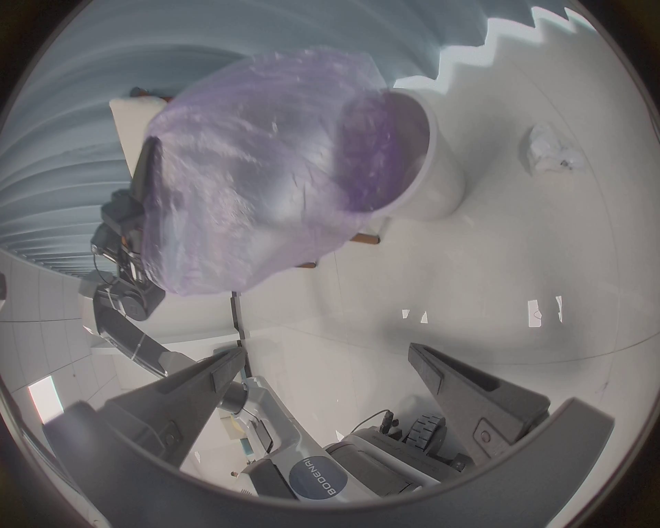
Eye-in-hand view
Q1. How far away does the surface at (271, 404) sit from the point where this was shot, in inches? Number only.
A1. 14.5

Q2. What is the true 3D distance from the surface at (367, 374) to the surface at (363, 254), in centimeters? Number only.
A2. 44.0

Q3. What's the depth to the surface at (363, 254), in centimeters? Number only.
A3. 58.8

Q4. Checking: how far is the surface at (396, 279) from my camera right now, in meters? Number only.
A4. 0.493

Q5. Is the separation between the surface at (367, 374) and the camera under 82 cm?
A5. yes

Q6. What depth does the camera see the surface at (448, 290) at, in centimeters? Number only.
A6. 37.6

